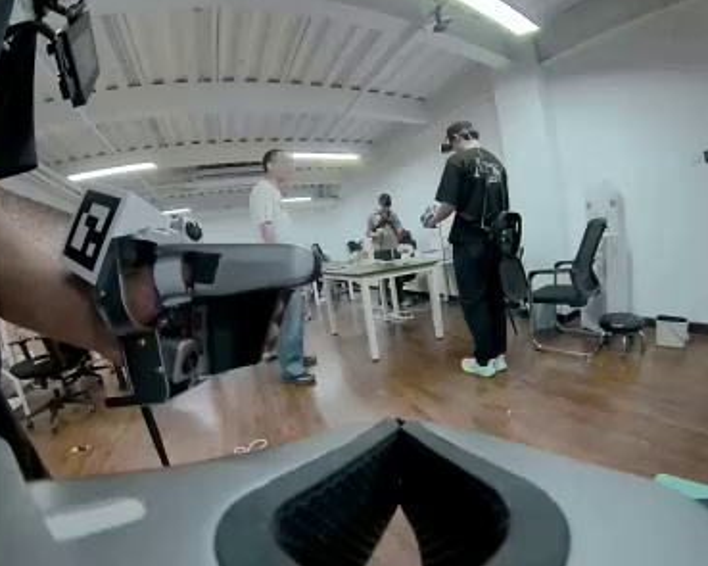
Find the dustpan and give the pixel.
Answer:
(691, 490)

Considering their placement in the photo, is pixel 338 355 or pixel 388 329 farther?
pixel 388 329

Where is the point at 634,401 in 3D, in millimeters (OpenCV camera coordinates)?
(1336, 599, 942)

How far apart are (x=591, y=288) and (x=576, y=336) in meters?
0.49

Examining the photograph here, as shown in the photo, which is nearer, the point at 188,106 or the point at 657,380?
the point at 657,380

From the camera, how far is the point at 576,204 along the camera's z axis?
2051 millimetres

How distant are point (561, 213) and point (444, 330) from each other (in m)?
1.59

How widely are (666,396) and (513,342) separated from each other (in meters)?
1.25

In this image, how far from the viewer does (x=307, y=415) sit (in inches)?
62.53

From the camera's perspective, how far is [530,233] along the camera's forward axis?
2.41 m

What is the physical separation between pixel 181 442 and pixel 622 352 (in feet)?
9.11

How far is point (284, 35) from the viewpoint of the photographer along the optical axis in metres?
2.23

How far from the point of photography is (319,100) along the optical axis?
3.11 meters

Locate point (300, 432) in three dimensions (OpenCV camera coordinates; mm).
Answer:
(-299, 777, 1426)

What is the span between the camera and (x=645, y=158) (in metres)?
1.45

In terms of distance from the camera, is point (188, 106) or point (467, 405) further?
point (188, 106)

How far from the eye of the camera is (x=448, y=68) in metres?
2.75

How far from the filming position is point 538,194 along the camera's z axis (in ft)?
7.43
